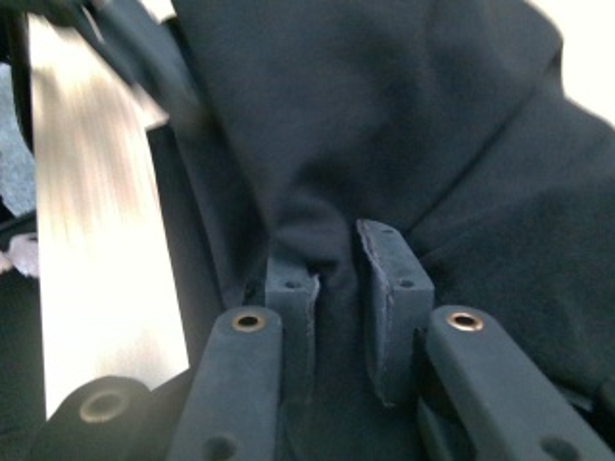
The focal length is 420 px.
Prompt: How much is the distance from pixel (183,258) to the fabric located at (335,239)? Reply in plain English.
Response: Somewhere around 7.2 cm.

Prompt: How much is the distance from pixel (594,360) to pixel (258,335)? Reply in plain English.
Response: Somewhere around 9.2 cm.

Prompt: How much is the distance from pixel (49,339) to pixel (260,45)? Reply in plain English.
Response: Somewhere around 13.8 cm.

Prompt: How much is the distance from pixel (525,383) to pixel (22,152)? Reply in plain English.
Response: Somewhere around 157.6 cm.

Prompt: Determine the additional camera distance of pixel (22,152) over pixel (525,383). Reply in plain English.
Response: I'd say 123.8 cm.

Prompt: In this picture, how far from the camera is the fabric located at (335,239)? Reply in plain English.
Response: The fabric located at (335,239) sits about 10.2 cm away.

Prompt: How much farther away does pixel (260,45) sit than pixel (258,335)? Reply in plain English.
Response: About 4.9 cm.

